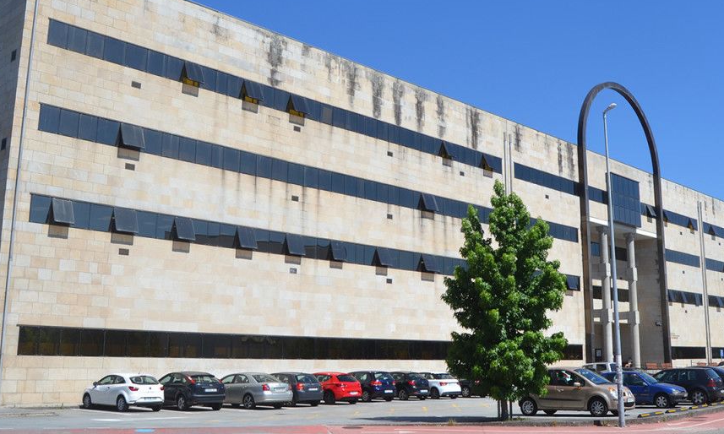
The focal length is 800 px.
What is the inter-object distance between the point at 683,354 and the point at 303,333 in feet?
146

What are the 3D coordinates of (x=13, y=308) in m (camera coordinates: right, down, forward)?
(-13.93, 3.65, 33.21)

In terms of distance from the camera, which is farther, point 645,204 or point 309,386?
point 645,204

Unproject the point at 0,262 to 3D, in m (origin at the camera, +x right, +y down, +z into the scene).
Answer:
(-14.43, 1.78, 33.07)

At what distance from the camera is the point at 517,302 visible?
26.5 meters

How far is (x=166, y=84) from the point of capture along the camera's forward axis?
39108mm

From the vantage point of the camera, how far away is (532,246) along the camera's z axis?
90.4 ft

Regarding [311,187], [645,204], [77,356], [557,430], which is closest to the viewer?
[557,430]

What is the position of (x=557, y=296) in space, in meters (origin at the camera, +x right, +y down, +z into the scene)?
(6.62, 2.71, 26.80)

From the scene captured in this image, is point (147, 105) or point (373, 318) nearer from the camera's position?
point (147, 105)

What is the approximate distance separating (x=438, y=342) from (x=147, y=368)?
2040 cm

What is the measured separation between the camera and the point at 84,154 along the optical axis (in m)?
35.9

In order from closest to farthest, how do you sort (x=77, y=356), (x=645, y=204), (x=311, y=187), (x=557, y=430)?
(x=557, y=430)
(x=77, y=356)
(x=311, y=187)
(x=645, y=204)

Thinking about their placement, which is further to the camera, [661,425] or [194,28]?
[194,28]

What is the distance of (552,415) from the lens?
29.6 meters

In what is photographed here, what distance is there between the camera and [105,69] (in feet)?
121

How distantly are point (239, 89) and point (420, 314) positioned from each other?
18194 mm

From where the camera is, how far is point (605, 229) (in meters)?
64.1

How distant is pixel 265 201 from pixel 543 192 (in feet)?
85.0

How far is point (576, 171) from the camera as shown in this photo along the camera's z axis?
210 ft

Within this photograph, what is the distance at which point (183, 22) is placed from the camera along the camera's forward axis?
133ft

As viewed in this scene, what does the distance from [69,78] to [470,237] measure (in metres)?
19.7

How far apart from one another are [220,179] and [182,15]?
8469 mm
